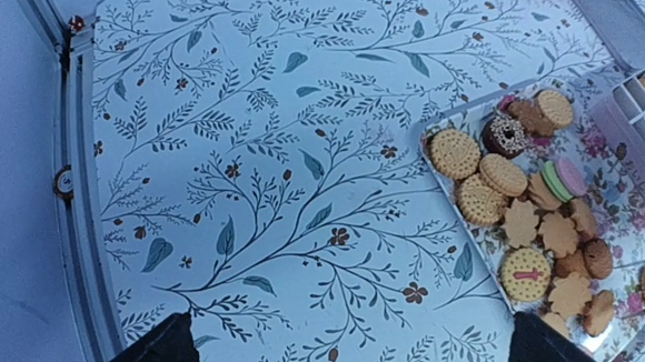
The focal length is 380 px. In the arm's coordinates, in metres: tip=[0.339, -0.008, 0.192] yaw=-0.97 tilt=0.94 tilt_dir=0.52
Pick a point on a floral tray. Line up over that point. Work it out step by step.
Floral tray: at (616, 181)
Where the gripper would land: (325, 336)
Offset right in the image ≈ 0.312 m
Offset up in the image ≈ 0.134 m
Image right, in the arm's axes = (cos(yaw), sin(yaw)) = (cos(-0.97), sin(-0.97)) = (0.565, -0.825)
Image up, in the arm's axes = (-sin(yaw), cos(yaw)) = (0.825, 0.565)
Move = offset right × image right + offset up × image up = 0.312 × (0.565, -0.825) + 0.134 × (0.825, 0.565) = (0.287, -0.182) m
Target = tip + move = (0.339, -0.008) + (0.287, -0.182) = (0.626, -0.190) m
Distance to move = √(0.287² + (-0.182)²) = 0.340 m
Already lined up (within 0.02 m)? 0.340 ≥ 0.02, so no
